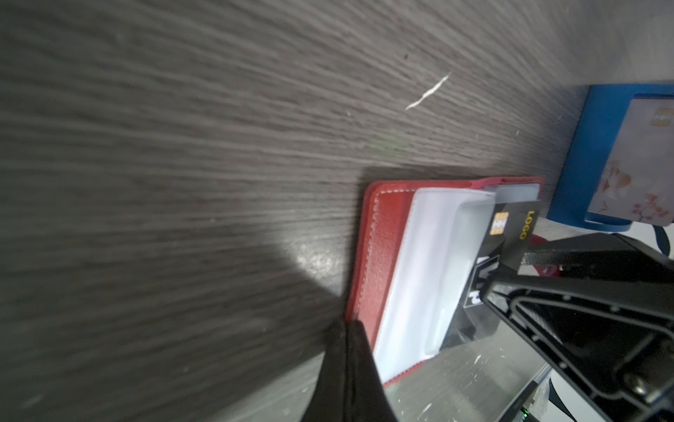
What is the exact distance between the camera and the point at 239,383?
7.6 centimetres

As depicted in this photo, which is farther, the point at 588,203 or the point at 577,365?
the point at 588,203

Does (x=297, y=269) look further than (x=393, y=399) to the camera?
No

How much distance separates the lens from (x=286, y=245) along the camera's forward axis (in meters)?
0.071

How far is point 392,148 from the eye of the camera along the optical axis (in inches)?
3.23

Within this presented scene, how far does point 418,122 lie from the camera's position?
0.085m

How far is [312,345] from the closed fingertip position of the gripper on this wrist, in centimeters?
1.1

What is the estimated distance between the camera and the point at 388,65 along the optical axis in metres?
0.071

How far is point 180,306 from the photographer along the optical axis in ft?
0.192

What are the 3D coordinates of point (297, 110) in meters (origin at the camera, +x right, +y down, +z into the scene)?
(-0.011, -0.022, 0.060)

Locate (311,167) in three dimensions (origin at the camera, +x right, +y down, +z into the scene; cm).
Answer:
(-0.9, -1.0, 6.7)

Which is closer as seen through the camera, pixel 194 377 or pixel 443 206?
pixel 194 377

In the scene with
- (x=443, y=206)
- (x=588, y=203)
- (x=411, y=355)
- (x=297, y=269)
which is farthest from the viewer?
(x=588, y=203)

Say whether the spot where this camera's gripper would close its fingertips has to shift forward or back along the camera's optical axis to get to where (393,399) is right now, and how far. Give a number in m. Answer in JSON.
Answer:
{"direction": "forward", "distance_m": 0.048}

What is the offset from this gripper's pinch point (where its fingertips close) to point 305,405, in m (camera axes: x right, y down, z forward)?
(-0.015, 0.027, 0.003)

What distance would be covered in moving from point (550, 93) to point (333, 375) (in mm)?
180

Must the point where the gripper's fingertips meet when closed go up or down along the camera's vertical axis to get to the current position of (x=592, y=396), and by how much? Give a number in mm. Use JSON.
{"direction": "down", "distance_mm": 31}

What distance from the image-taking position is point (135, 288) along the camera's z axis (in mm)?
52

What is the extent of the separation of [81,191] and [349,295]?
80 millimetres

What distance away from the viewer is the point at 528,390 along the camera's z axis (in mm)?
442

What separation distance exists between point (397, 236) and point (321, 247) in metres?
0.032

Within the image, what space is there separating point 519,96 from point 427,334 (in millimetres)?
125

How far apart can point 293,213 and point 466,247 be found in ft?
0.307

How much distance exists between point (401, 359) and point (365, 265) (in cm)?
6.6

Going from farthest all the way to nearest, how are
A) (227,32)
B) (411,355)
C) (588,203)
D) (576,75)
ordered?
(588,203) > (576,75) > (411,355) > (227,32)

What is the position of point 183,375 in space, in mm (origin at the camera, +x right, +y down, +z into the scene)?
(-44, 44, 64)

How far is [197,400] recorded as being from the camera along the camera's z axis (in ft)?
0.226
